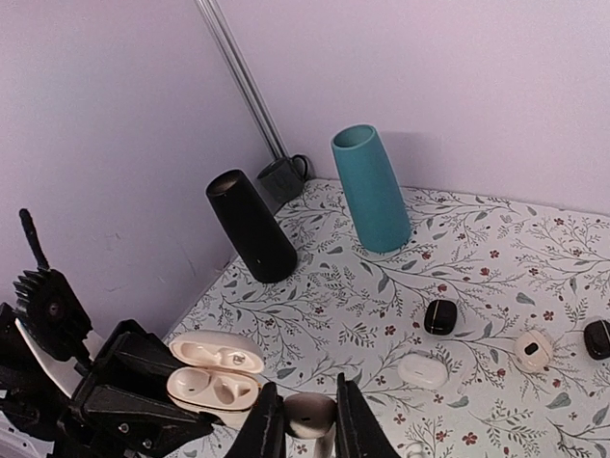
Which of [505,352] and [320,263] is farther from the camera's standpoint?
[320,263]

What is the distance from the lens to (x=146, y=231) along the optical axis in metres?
0.63

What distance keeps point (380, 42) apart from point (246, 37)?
0.32 meters

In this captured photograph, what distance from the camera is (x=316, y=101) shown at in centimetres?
66.6

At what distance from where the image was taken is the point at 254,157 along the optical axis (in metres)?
0.81

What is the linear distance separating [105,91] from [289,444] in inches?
25.83

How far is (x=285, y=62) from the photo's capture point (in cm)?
63.2

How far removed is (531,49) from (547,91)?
6.8 cm

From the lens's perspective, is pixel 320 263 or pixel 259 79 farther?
pixel 259 79

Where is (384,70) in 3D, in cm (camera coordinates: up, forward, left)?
(27.9, 52.5, -14.0)

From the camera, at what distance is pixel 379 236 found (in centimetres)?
54.6

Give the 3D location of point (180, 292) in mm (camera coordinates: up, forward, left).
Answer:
(-145, 704, 283)

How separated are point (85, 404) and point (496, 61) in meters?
0.60

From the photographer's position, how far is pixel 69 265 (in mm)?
508

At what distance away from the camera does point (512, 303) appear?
0.40 metres

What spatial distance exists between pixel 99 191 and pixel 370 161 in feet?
1.61

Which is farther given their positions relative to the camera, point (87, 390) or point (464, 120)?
point (464, 120)

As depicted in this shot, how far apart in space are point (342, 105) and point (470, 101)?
0.862ft

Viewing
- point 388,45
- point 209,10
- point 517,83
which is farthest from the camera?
point 209,10

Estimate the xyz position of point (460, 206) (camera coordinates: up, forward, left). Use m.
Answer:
(0.042, 0.579, -0.296)

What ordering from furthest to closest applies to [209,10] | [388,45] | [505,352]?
[209,10] → [388,45] → [505,352]

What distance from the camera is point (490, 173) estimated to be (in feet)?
1.75

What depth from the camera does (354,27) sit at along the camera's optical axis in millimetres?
494
